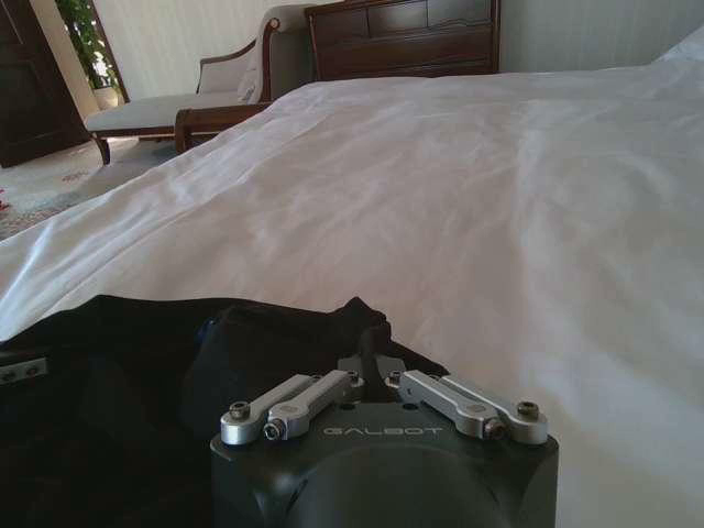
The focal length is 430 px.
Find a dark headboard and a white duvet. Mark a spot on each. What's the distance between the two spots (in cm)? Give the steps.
Dark headboard: pixel (363, 37), depth ≈ 260.9 cm
White duvet: pixel (517, 215), depth ≈ 43.7 cm
Difference in the image plane ≈ 134.0 cm
Depth difference = 260.9 − 43.7 = 217.2 cm
Distance = √(difference in the image plane² + depth difference²) = √(134.0² + 217.2²) = 255.2 cm
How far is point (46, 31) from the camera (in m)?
3.978
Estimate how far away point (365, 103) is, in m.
0.980
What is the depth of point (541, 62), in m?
2.783
